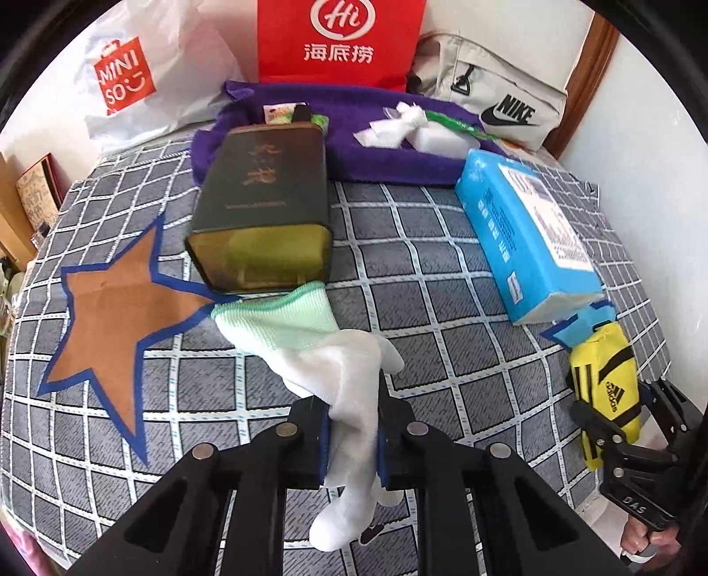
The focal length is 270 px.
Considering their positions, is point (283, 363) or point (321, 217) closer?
point (283, 363)

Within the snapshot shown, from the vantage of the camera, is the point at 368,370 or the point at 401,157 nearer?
the point at 368,370

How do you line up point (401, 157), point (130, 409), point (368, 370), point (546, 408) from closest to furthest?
point (368, 370) < point (130, 409) < point (546, 408) < point (401, 157)

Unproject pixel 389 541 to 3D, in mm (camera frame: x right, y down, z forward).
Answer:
(22, 132, 111)

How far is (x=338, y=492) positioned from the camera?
122mm

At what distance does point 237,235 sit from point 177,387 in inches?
3.77

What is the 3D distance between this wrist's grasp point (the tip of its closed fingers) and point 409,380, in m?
0.047

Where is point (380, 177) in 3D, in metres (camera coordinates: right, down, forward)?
(0.029, -0.121, 0.230)

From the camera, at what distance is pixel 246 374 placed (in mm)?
146

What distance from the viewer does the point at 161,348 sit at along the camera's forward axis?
0.142m

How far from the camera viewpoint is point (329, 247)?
143 mm

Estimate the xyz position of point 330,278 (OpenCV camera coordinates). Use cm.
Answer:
(-1.3, -2.0, 18.4)

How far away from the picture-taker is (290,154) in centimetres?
15.1

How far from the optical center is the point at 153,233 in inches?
7.20

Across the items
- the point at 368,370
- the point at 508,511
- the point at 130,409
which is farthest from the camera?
the point at 130,409

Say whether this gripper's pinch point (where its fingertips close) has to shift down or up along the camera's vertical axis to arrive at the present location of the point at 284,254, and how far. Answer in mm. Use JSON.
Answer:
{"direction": "up", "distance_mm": 64}

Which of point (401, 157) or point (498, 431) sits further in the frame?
point (401, 157)

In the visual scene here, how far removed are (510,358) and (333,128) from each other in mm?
309

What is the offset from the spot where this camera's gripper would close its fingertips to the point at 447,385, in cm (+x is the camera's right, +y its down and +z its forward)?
(6.2, 1.4, 2.8)

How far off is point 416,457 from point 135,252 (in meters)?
0.240

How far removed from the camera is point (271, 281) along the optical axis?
0.542 feet

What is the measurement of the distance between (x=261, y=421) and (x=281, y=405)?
15 millimetres

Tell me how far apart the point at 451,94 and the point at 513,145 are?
0.165 m

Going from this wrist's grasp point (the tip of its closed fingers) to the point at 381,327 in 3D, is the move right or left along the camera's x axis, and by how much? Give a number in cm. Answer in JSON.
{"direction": "right", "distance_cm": 2.0}

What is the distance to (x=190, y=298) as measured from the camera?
16.3 centimetres

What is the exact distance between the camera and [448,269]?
0.204 meters

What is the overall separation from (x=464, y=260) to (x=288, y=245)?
14.5cm
